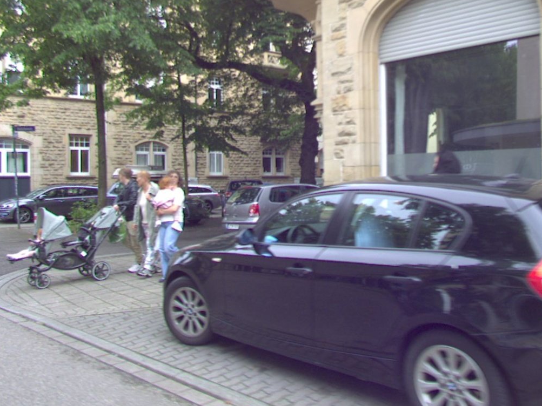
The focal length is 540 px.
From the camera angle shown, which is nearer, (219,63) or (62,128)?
(219,63)

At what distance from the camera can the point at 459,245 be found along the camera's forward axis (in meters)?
4.29

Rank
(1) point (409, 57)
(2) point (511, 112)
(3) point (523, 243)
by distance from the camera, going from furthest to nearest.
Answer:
(2) point (511, 112) → (1) point (409, 57) → (3) point (523, 243)

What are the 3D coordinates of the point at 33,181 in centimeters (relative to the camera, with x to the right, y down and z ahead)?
(-1096, -102, 2607)

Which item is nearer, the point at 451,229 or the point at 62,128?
the point at 451,229

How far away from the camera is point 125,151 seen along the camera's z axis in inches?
1114

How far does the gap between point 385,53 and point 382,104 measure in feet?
2.18

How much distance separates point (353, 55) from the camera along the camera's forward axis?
7124 millimetres

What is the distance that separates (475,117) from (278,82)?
35.0 feet

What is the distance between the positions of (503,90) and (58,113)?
21.9 m

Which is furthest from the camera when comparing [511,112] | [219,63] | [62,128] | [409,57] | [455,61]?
[62,128]

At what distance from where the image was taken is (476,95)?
11496mm

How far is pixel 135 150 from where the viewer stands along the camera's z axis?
28798 mm

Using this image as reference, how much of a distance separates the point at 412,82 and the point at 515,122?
4979mm

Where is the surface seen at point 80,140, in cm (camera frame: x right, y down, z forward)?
(-930, -303, 2735)

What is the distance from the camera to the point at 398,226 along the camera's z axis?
3728 millimetres

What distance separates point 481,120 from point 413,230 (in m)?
8.38

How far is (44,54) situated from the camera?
1568 centimetres

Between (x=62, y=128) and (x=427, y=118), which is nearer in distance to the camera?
(x=427, y=118)

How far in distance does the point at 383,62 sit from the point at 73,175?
23.0m

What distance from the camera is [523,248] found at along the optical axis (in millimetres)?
3913

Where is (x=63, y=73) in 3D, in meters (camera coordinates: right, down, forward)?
(-5.80, -3.57, 15.53)

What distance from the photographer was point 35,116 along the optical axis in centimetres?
2604
